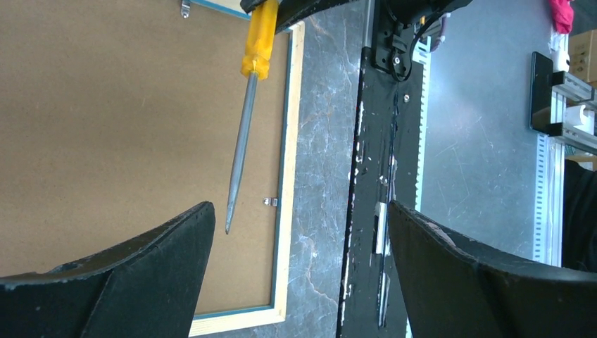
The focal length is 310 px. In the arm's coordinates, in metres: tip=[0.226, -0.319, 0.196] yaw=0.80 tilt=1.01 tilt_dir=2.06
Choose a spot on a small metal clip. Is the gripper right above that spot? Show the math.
Small metal clip: at (270, 201)
Going straight down, the gripper lands at: (224, 198)
Offset right in the picture ≈ 0.050 m
Offset up in the picture ≈ -0.004 m
Picture right, in the arm's axes = (cos(yaw), sin(yaw)) = (cos(0.80), sin(0.80)) = (0.697, 0.717)
Picture up, in the arm's axes = (-sin(yaw), cos(yaw)) = (-0.717, 0.697)
Move = offset right × picture right + offset up × picture up = 0.050 × (0.697, 0.717) + (-0.004) × (-0.717, 0.697) = (0.038, 0.033) m
New position = tip + move = (0.226, -0.319) + (0.038, 0.033) = (0.264, -0.286) m
Distance to move = √(0.038² + 0.033²) = 0.050 m
Lined up (within 0.02 m)? 0.050 ≥ 0.02, so no
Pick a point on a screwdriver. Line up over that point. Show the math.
Screwdriver: at (262, 26)
Going straight down, the gripper lands at: (224, 198)
Offset right in the picture ≈ -0.009 m, ignoring height (the point only appears right of the landing spot because of the viewpoint)
Offset up in the picture ≈ 0.106 m
Picture right, in the arm's axes = (cos(yaw), sin(yaw)) = (cos(0.80), sin(0.80)) = (0.697, 0.717)
Picture up, in the arm's axes = (-sin(yaw), cos(yaw)) = (-0.717, 0.697)
Move = offset right × picture right + offset up × picture up = -0.009 × (0.697, 0.717) + 0.106 × (-0.717, 0.697) = (-0.082, 0.067) m
New position = tip + move = (0.226, -0.319) + (-0.082, 0.067) = (0.144, -0.252) m
Distance to move = √((-0.082)² + 0.067²) = 0.106 m
Lined up before the move (within 0.02 m)? 0.106 ≥ 0.02, so no
